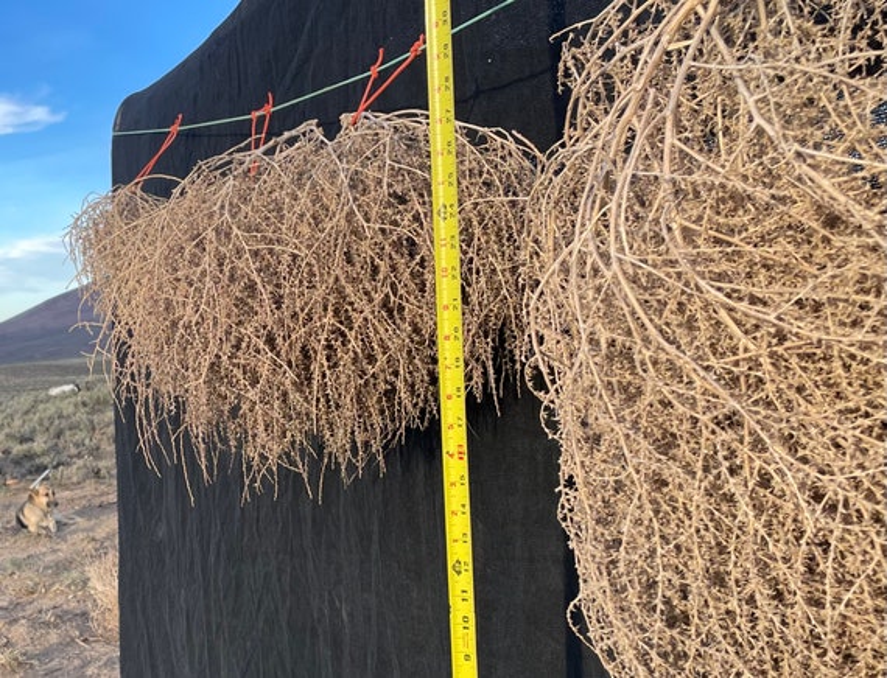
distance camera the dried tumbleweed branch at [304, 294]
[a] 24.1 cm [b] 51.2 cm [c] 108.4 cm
c
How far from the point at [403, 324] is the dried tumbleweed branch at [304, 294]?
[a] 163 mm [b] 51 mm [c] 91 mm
c
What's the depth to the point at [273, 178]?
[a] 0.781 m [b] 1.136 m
b
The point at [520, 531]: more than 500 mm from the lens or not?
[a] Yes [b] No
a
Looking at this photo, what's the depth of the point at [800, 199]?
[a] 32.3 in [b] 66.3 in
a
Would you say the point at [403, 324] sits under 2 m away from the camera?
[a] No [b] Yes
b
